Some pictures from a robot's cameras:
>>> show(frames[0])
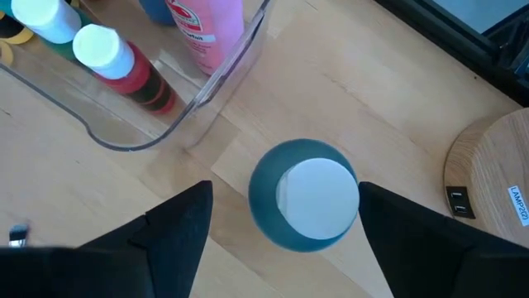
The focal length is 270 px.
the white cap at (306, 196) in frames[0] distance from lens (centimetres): 9
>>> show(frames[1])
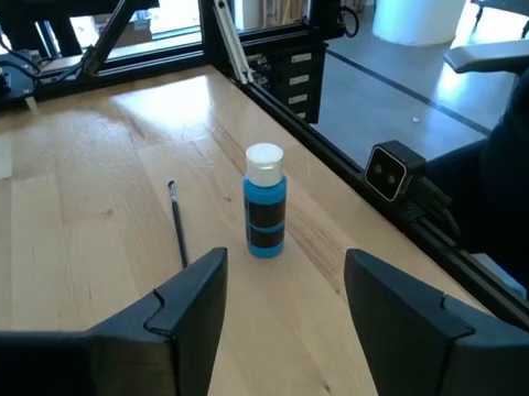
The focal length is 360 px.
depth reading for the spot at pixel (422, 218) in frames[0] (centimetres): 7
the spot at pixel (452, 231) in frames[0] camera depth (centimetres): 7
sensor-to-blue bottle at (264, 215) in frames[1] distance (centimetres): 28
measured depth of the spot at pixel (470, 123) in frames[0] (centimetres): 27
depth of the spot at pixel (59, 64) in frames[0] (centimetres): 26
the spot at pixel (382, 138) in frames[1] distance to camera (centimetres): 192
